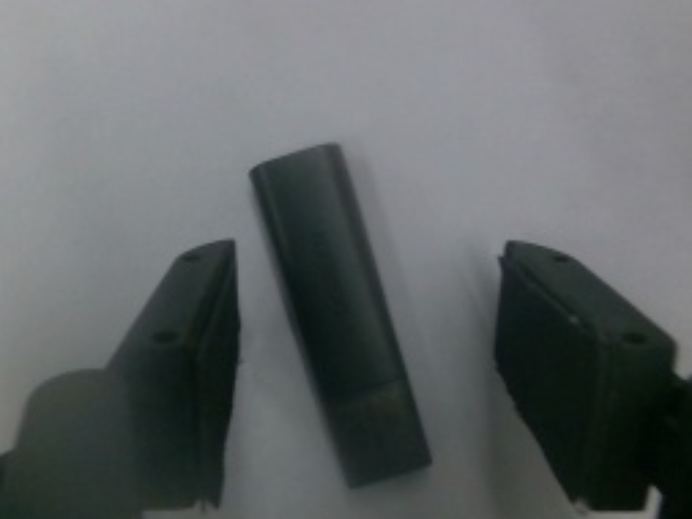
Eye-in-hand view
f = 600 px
<question>Find the distance between the spot at (441,6) and the camera.</question>
<answer>12.5 cm</answer>
<question>distance camera the spot at (622,465)</question>
<answer>7.2 cm</answer>
<question>how far the spot at (1,105) from the spot at (592,23)</question>
<answer>12.6 cm</answer>
<question>What depth does the camera see the spot at (592,23) at?</question>
<answer>12.3 cm</answer>
<question>Estimate how far the spot at (346,512) lies from the spot at (531,178) in the physical scene.</question>
<answer>7.3 cm</answer>
<question>distance the spot at (441,6) and the spot at (466,75)</question>
<answer>1.6 cm</answer>
<question>For this image, determine the depth of the spot at (466,75).</question>
<answer>12.2 cm</answer>
<question>distance camera the spot at (346,512)</question>
<answer>11.2 cm</answer>
